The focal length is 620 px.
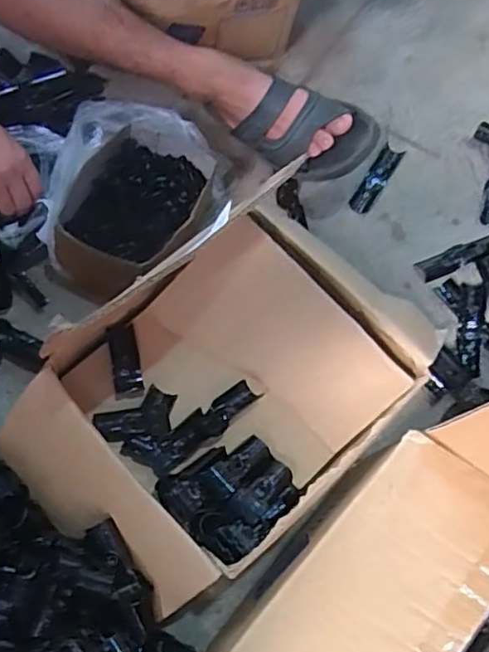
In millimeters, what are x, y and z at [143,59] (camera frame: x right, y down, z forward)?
(-139, -348, 831)

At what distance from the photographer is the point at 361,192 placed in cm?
95.3

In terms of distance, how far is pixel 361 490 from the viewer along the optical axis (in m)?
0.62

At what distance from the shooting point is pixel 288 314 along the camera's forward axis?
0.71m

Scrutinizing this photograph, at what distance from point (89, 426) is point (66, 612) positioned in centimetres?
17.7

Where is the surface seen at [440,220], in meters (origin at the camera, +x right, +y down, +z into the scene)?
(0.266, -0.146, 0.973)

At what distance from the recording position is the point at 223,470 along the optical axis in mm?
633

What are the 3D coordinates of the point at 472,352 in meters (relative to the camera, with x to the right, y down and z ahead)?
(0.286, 0.039, 0.888)

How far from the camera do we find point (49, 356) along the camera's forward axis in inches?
24.45

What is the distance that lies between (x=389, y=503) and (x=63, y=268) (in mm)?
476

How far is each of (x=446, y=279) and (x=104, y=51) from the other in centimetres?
54.9

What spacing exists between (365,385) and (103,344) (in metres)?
0.29

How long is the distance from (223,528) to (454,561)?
20.7 cm

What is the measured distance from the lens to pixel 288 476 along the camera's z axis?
667 mm

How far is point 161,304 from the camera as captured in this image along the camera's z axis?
0.72m

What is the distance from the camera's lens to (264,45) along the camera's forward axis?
1.00 meters

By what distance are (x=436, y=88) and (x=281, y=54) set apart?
0.25 metres

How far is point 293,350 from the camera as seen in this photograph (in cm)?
70.9
